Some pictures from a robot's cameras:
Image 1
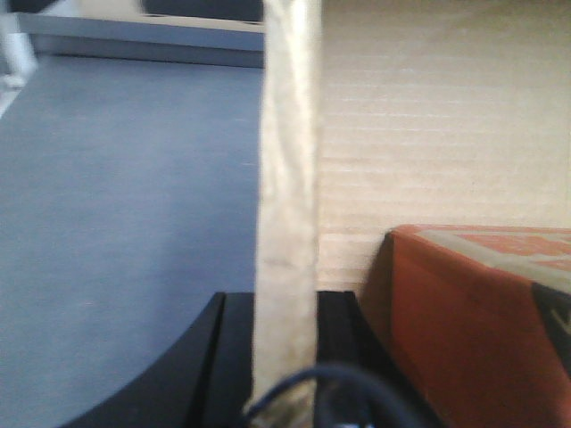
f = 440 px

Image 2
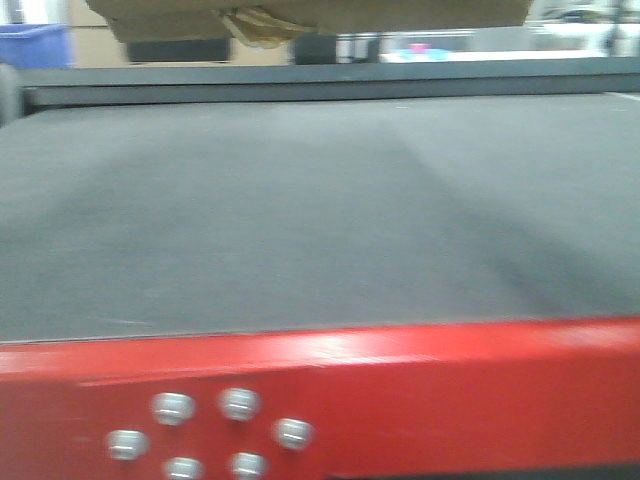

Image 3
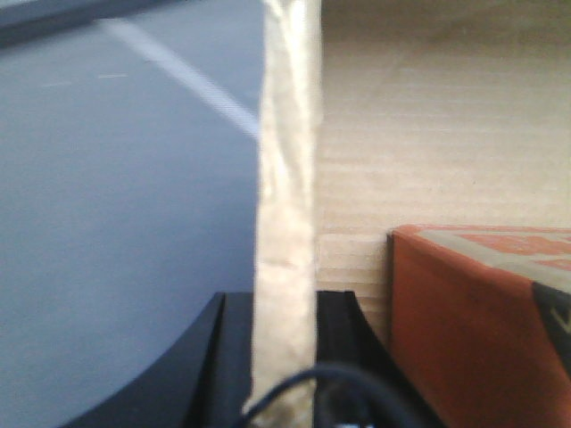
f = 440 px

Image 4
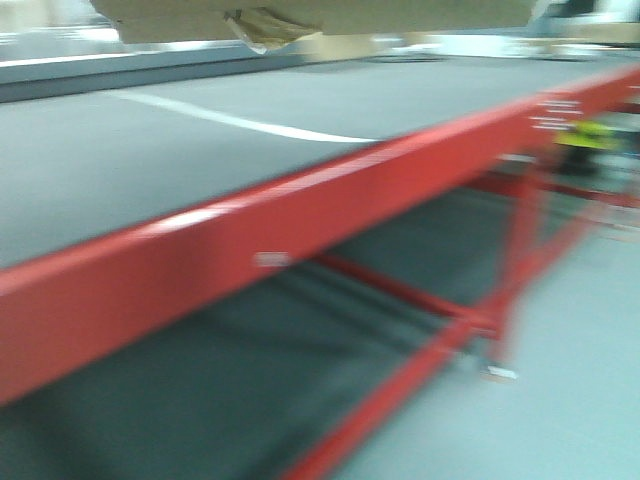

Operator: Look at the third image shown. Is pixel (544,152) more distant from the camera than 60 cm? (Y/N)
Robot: N.
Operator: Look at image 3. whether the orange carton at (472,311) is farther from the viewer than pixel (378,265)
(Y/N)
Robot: N.
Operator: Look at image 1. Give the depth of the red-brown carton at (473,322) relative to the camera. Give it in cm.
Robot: Somewhere near 15.2 cm.
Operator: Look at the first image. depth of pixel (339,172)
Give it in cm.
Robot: Roughly 22.8 cm from the viewpoint.
